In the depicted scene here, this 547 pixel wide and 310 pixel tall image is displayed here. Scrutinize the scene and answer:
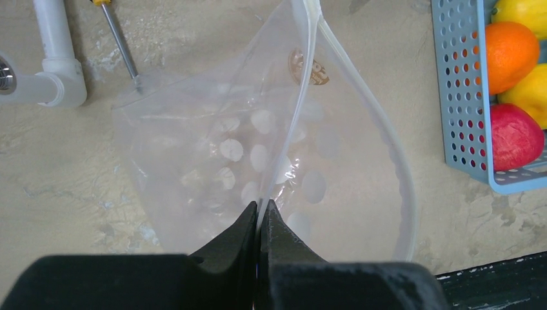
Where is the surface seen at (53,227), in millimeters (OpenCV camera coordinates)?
(-279, 87, 341)

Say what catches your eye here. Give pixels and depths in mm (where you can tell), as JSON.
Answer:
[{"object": "zipper", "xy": [304, 84]}, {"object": "screwdriver", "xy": [119, 39], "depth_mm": 304}]

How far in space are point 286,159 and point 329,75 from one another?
11.4 centimetres

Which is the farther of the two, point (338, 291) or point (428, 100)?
point (428, 100)

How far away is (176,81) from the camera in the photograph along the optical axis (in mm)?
321

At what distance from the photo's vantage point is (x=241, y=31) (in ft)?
1.038

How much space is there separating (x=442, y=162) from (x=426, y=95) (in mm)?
91

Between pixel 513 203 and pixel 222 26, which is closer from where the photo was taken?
pixel 222 26

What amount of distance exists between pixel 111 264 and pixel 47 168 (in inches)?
15.39

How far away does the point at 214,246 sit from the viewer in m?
0.085

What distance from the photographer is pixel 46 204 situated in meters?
0.336

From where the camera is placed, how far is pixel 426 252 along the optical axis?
1.252ft

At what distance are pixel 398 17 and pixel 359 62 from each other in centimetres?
6.8

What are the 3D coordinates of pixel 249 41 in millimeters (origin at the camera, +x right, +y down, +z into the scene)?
(-32, -133, 319)

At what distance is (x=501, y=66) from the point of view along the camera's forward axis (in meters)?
0.272

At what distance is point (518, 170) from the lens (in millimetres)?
304

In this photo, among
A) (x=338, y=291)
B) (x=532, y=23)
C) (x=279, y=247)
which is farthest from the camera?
(x=532, y=23)

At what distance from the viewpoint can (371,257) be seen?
0.378 meters
